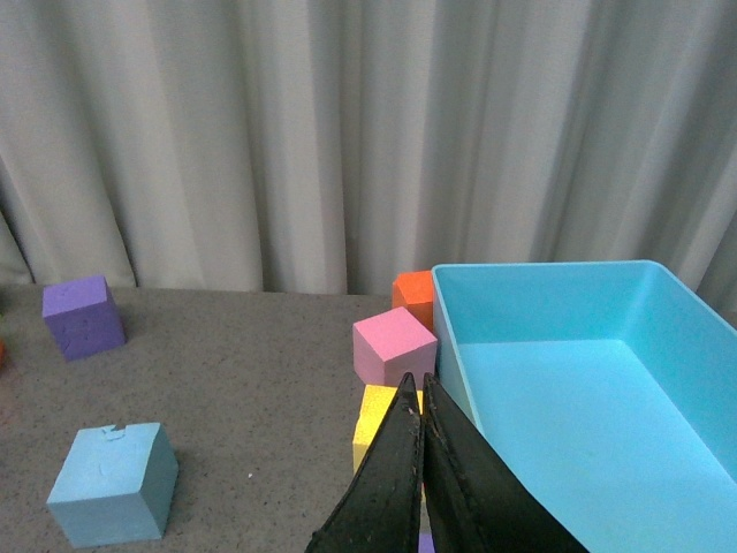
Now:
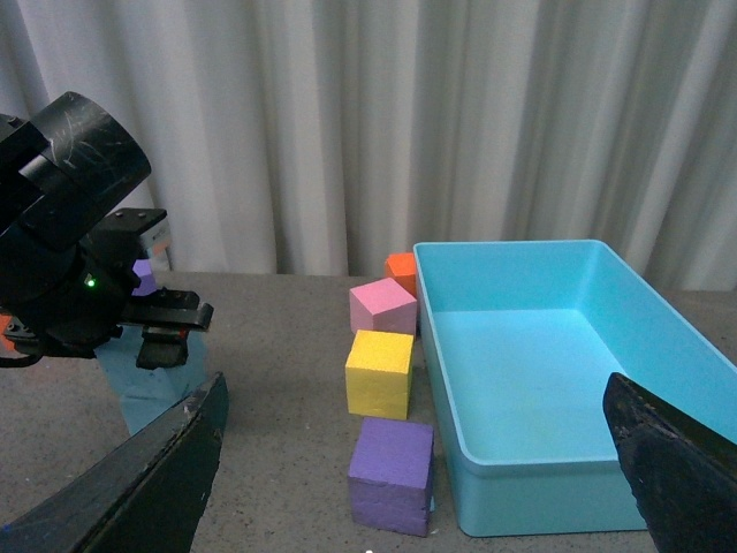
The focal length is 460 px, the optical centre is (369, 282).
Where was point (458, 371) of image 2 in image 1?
[490, 428]
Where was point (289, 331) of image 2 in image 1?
[279, 370]
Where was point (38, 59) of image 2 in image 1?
out of view
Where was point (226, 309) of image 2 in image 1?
[201, 340]
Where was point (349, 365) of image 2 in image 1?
[358, 441]
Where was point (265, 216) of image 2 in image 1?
[248, 224]
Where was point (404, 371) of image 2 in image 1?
hidden
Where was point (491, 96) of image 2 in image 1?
[525, 80]
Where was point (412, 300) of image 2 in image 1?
[431, 338]
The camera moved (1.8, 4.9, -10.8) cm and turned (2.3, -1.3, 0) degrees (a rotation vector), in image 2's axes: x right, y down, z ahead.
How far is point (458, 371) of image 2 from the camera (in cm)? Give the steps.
Same point in image 1: (490, 428)
Lens distortion: small
With the camera's turn undone = (490, 428) rotated by (-2.3, 1.3, 0) degrees = (503, 450)
Shift in y = 450 - 371 = 79 px
Pixels from centre = 450 - 282 = 168 px
Depth = (focal length * move down - pixels from centre * move ahead) / shift = (460 * 4.9 - 168 * (-10.8)) / 79 = (2254 - (-1814.4)) / 79 = 4068.4 / 79 = 51.5 cm
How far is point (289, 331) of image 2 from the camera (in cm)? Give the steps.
Same point in image 1: (279, 370)
Lens distortion: small
With the camera's turn undone = (279, 370) rotated by (-2.3, 1.3, 0) degrees = (289, 389)
Shift in y = 389 - 331 = 58 px
Pixels from centre = 389 - 282 = 107 px
Depth = (focal length * move down - pixels from centre * move ahead) / shift = (460 * 4.9 - 107 * (-10.8)) / 58 = (2254 - (-1155.6)) / 58 = 3409.6 / 58 = 58.8 cm
